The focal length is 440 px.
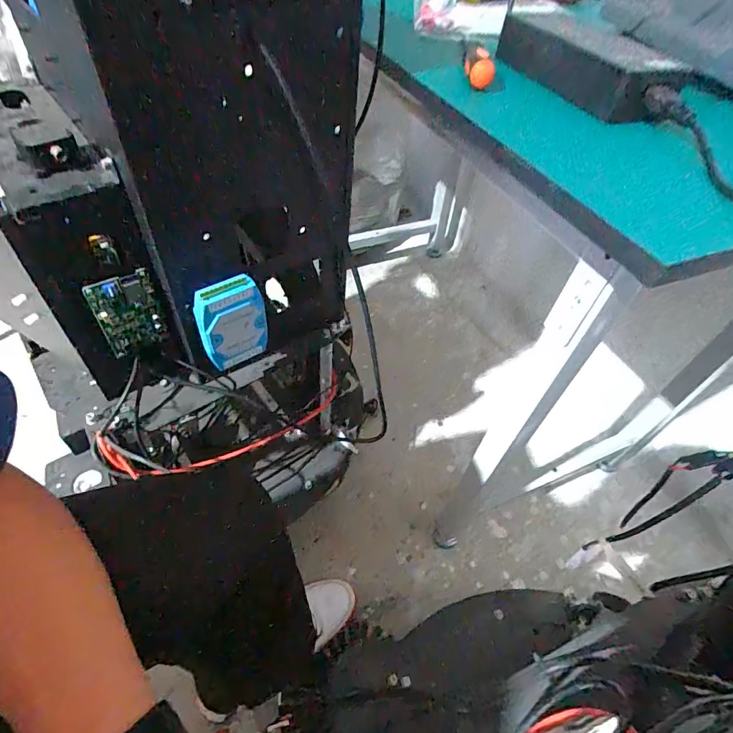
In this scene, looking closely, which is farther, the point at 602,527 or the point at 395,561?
the point at 602,527

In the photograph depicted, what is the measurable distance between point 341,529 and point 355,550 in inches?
1.83

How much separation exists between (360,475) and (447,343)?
1.568ft

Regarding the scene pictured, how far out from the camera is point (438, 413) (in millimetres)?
1079

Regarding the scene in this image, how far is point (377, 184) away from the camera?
1.340 metres

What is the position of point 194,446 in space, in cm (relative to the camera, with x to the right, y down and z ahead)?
(-22.8, 10.6, 59.1)

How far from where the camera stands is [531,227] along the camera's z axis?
1.280 m

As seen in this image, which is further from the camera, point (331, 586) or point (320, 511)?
point (320, 511)

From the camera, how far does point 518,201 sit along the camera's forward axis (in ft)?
4.161

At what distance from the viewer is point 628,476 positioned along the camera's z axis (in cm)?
100.8

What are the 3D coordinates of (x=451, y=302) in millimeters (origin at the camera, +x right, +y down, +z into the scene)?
(257, -194, 1345)

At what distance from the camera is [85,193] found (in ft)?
1.241

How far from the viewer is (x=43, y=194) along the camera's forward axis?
0.374 meters

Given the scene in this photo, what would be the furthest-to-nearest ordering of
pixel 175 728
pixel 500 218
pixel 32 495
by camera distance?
pixel 500 218, pixel 32 495, pixel 175 728

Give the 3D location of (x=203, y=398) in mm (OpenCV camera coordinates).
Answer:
(-202, 40, 552)

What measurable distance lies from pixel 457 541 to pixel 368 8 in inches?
33.19

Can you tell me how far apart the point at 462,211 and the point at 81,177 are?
1201 mm

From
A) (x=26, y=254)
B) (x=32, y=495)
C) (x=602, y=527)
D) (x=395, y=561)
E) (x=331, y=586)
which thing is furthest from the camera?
(x=602, y=527)

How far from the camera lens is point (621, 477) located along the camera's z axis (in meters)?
1.012

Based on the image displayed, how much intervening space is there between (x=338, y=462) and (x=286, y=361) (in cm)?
25.4

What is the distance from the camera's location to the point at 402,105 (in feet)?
3.311

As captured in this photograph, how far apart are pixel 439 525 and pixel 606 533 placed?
36.3 centimetres

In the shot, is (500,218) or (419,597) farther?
(500,218)
